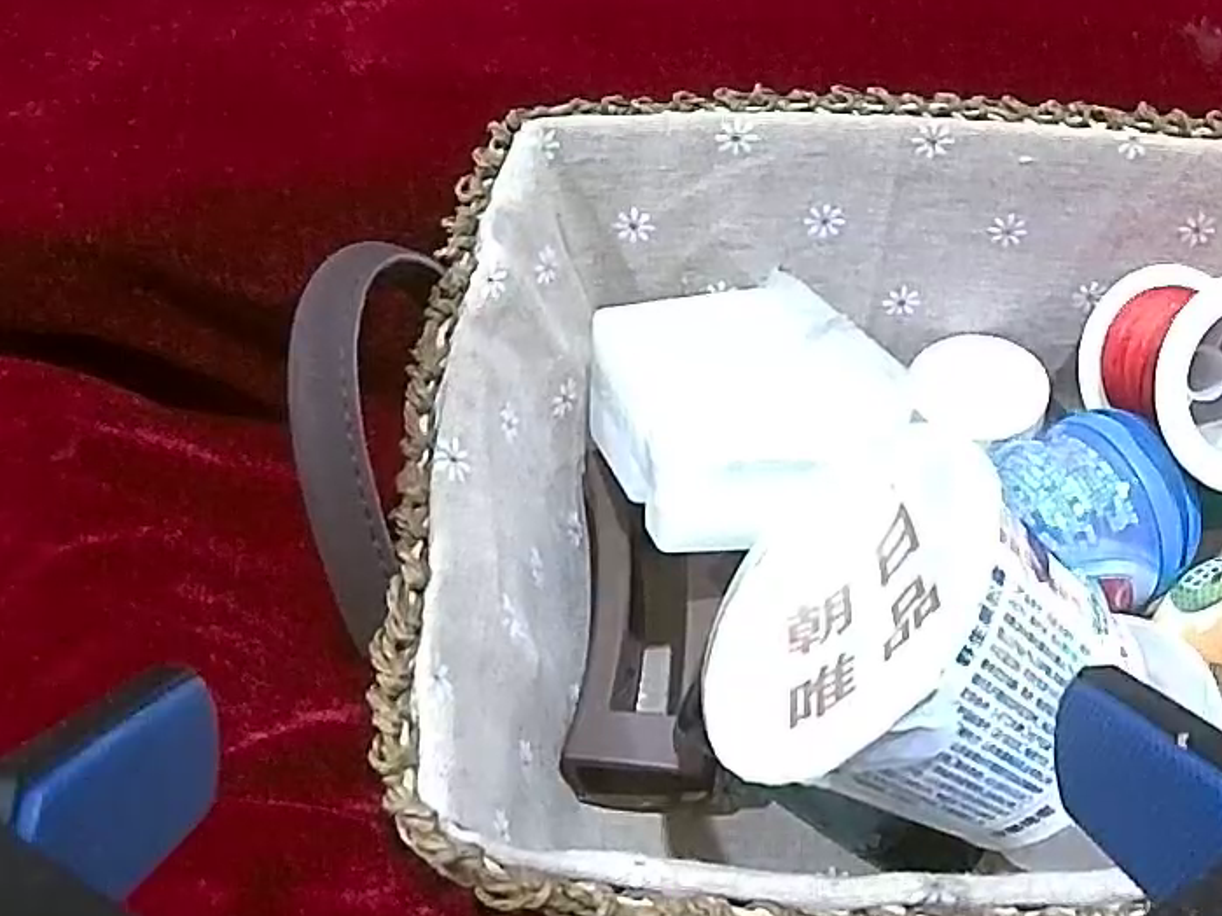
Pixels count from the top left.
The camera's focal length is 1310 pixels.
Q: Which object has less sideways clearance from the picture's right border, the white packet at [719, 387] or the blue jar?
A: the blue jar
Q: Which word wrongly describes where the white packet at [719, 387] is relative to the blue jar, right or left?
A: right
